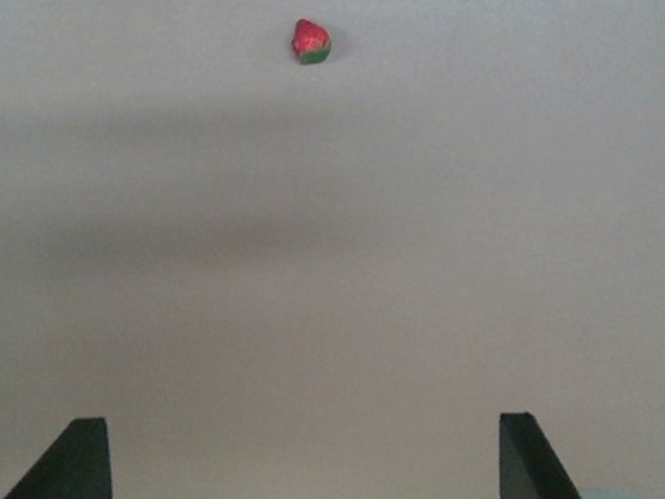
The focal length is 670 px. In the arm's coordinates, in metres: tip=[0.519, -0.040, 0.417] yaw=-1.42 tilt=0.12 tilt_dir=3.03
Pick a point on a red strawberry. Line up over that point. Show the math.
Red strawberry: at (312, 38)
Going straight down, the gripper lands at: (345, 139)
Gap right in the picture ≈ -0.025 m
Gap up in the picture ≈ 0.088 m
Picture right, in the arm's axes = (cos(yaw), sin(yaw)) = (cos(-1.42), sin(-1.42)) = (0.150, -0.989)
Picture up, in the arm's axes = (-sin(yaw), cos(yaw)) = (0.989, 0.150)
Move = gap right × picture right + gap up × picture up = -0.025 × (0.150, -0.989) + 0.088 × (0.989, 0.150) = (0.083, 0.038) m
Goal = tip + move = (0.519, -0.040) + (0.083, 0.038) = (0.602, -0.002) m
Length of the move = √(0.083² + 0.038²) = 0.091 m
Already lined up (within 0.02 m)? 0.091 ≥ 0.02, so no
